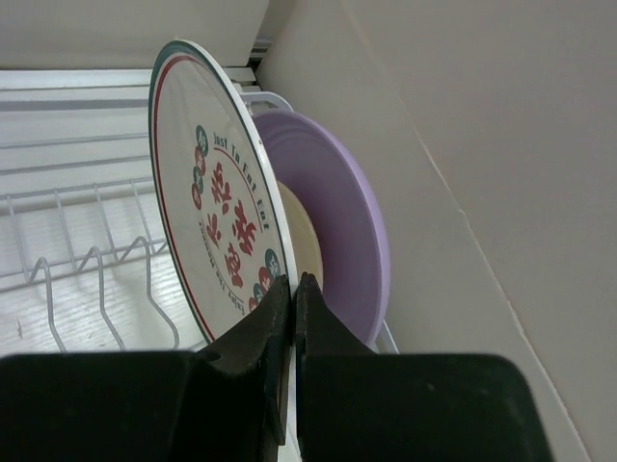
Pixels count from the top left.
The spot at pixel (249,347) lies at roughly 7.7 cm from the camera.
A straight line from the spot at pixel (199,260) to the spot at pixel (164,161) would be 6.9 cm long.
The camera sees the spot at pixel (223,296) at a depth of 24.3 cm.
